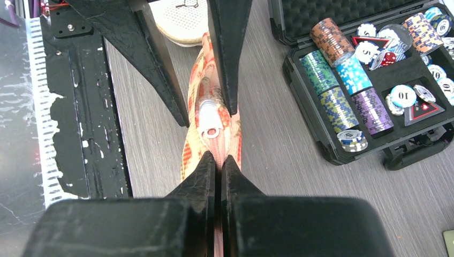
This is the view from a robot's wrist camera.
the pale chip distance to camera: 15.0 inches
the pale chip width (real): 1.6 inches
